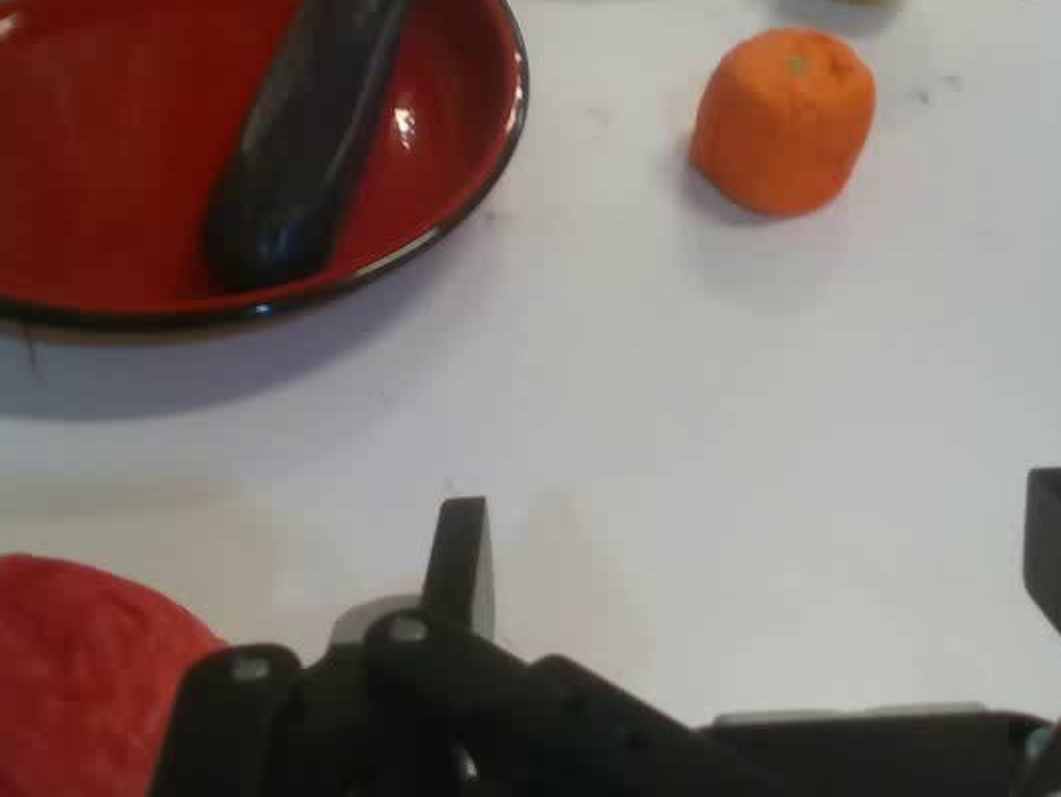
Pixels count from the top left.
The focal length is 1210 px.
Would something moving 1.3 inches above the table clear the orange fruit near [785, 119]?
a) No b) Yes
a
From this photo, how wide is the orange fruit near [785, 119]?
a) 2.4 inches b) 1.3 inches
a
